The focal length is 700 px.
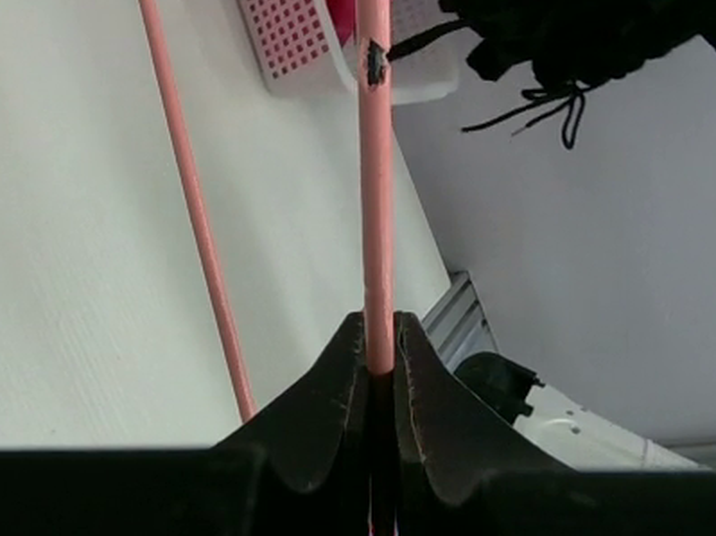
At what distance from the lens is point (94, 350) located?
1.447ft

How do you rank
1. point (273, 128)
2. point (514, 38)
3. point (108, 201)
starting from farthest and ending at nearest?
1. point (273, 128)
2. point (514, 38)
3. point (108, 201)

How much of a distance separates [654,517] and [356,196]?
0.71 metres

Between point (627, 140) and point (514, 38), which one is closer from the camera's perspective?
point (514, 38)

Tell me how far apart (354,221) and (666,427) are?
491 millimetres

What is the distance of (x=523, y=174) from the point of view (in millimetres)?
841

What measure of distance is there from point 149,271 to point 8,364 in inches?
4.70

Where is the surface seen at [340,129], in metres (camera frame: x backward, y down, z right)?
(-0.740, -0.147, -0.019)

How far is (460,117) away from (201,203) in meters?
0.42

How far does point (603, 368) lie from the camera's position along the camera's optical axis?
2.921 ft

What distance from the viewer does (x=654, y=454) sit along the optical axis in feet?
1.84

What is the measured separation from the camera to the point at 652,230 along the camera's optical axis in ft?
2.61

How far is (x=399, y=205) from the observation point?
81.7 centimetres

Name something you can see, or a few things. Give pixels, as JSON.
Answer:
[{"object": "hanger", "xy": [374, 167]}]

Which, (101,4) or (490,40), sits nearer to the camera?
(101,4)

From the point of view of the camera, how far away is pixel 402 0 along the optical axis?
0.77 metres

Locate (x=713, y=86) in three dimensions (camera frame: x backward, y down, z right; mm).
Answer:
(-713, -190, 372)

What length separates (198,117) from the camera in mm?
564
